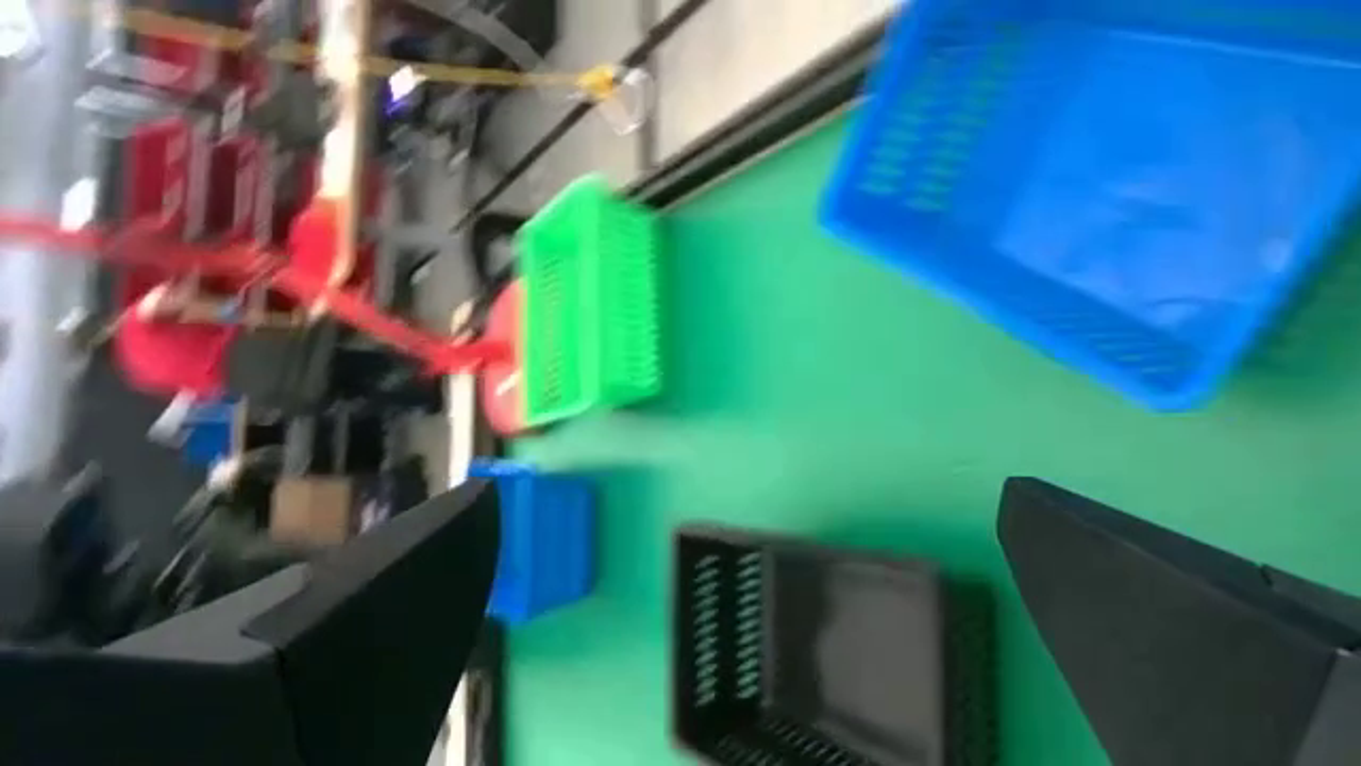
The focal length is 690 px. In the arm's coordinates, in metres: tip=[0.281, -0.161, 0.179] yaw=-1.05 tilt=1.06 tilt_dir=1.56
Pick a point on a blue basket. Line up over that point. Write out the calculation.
Blue basket: at (545, 564)
Spot straight below the gripper: (1224, 481)
Offset right in the picture: about -0.399 m
Offset up in the picture: about -0.073 m
Picture right, in the arm's axes = (cos(yaw), sin(yaw)) = (cos(-1.05), sin(-1.05)) = (0.498, -0.867)
Picture up, in the arm's axes = (-sin(yaw), cos(yaw)) = (0.867, 0.498)
Move = offset right * picture right + offset up * picture up = -0.399 * (0.498, -0.867) + (-0.073) * (0.867, 0.498) = (-0.262, 0.310) m
Goal = tip + move = (0.281, -0.161) + (-0.262, 0.310) = (0.019, 0.149) m
Distance to move = sqrt((-0.262)^2 + 0.310^2) = 0.406 m
Lined up already (within 0.02 m)? 0.406 >= 0.02, so no
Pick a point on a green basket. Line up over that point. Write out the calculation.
Green basket: at (587, 241)
Spot straight below the gripper: (1224, 481)
Offset right in the picture: about -0.305 m
Offset up in the picture: about 0.142 m
Picture right, in the arm's axes = (cos(yaw), sin(yaw)) = (cos(-1.05), sin(-1.05)) = (0.498, -0.867)
Picture up, in the arm's axes = (-sin(yaw), cos(yaw)) = (0.867, 0.498)
Move = offset right * picture right + offset up * picture up = -0.305 * (0.498, -0.867) + 0.142 * (0.867, 0.498) = (-0.029, 0.335) m
Goal = tip + move = (0.281, -0.161) + (-0.029, 0.335) = (0.252, 0.174) m
Distance to move = sqrt((-0.029)^2 + 0.335^2) = 0.336 m
Lined up already (within 0.02 m)? 0.336 >= 0.02, so no
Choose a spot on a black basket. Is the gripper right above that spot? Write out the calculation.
Black basket: at (830, 645)
Spot straight below the gripper: (1224, 481)
Offset right in the picture: about -0.158 m
Offset up in the picture: about -0.083 m
Picture right, in the arm's axes = (cos(yaw), sin(yaw)) = (cos(-1.05), sin(-1.05)) = (0.498, -0.867)
Picture up, in the arm's axes = (-sin(yaw), cos(yaw)) = (0.867, 0.498)
Move = offset right * picture right + offset up * picture up = -0.158 * (0.498, -0.867) + (-0.083) * (0.867, 0.498) = (-0.151, 0.096) m
Goal = tip + move = (0.281, -0.161) + (-0.151, 0.096) = (0.130, -0.065) m
Distance to move = sqrt((-0.151)^2 + 0.096^2) = 0.179 m
Lined up (within 0.02 m)? 0.179 >= 0.02, so no
